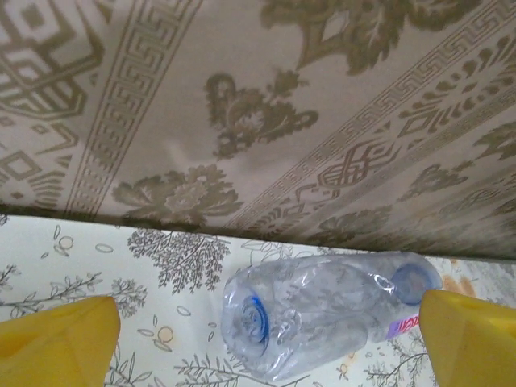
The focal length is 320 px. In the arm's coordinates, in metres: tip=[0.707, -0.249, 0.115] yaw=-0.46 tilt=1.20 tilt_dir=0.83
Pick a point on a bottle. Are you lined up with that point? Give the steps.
Bottle: at (300, 292)
Spot straight below the gripper: (164, 355)
Gap right in the picture ~ 0.071 m
Gap up in the picture ~ 0.040 m
Picture right, in the arm's axes = (cos(yaw), sin(yaw)) = (cos(-0.46), sin(-0.46)) = (0.896, -0.444)
Picture up, in the arm's axes = (-sin(yaw), cos(yaw)) = (0.444, 0.896)
Move = gap right * picture right + gap up * picture up = 0.071 * (0.896, -0.444) + 0.040 * (0.444, 0.896) = (0.081, 0.004) m
New position = tip + move = (0.707, -0.249) + (0.081, 0.004) = (0.788, -0.245) m
Distance to move = sqrt(0.081**2 + 0.004**2) = 0.081 m
Lined up (within 0.02 m)? 0.081 >= 0.02, so no
